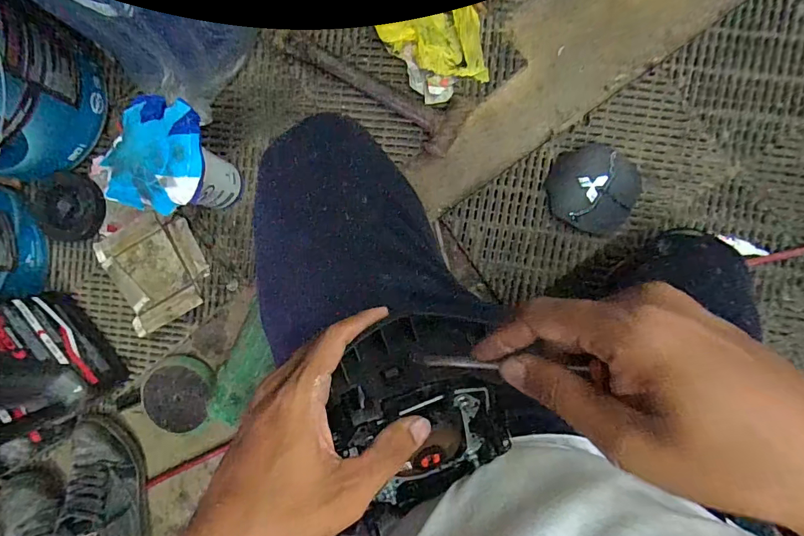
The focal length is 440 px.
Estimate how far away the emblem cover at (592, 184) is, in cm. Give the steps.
Opposite edges: (543, 187), (642, 187)
Real size across the line of sight ≈ 15.4 cm
Apparent size = 642 - 543 = 99 px
Depth = focal length · real size / apparent size = 440 · 15.4 / 99 = 68.4 cm
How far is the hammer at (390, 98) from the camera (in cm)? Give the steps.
Opposite edges: (278, 45), (468, 116)
Real size across the line of sight ≈ 32.4 cm
Apparent size = √((468 - 278)² + (116 - 45)²) = 203 px
Depth = focal length · real size / apparent size = 440 · 32.4 / 203 = 70.2 cm
